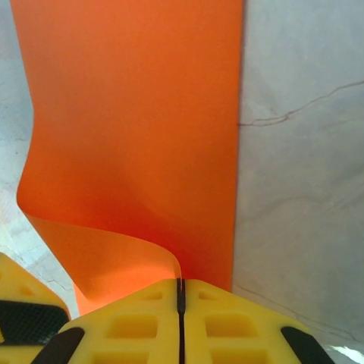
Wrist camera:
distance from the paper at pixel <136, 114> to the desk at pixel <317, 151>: 2.0 inches.
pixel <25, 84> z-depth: 4.8 inches.
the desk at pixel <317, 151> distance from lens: 2.5 inches.
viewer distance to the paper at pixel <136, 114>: 3.5 inches.
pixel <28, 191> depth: 5.1 inches.
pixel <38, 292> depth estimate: 3.7 inches.
